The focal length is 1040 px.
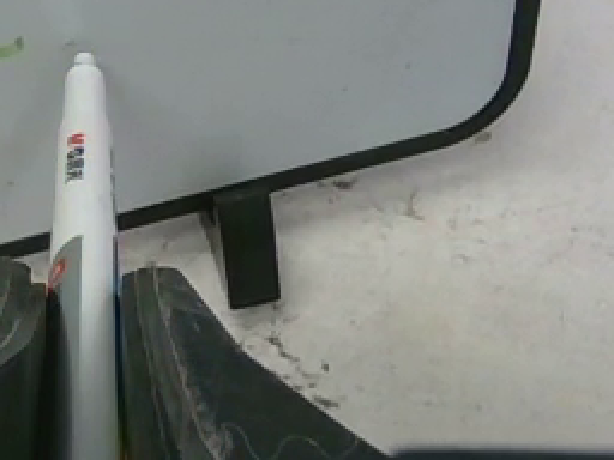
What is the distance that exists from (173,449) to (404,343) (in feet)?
0.622

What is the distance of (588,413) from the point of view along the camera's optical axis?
0.264 m

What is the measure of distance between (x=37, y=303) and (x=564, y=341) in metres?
0.178

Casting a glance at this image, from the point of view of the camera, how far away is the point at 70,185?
16.2 cm

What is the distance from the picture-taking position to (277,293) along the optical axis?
25.9 centimetres

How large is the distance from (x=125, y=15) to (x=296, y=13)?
38mm

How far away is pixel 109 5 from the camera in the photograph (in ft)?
0.695

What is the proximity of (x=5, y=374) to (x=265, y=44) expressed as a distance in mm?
148

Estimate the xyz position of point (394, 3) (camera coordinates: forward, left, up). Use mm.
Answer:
(234, -18, 50)

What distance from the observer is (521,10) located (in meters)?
0.247

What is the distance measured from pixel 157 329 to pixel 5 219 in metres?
0.141

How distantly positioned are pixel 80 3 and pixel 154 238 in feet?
0.258

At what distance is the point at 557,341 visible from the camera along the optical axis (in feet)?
0.890

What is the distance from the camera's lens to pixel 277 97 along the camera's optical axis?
24.2 centimetres

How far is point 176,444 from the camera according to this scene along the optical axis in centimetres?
8.2

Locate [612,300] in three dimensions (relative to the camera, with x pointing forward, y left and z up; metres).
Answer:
(0.277, -0.073, -0.017)

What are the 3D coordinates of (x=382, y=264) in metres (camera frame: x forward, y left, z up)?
(0.276, -0.018, -0.008)

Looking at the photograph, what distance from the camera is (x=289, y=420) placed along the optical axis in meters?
0.089
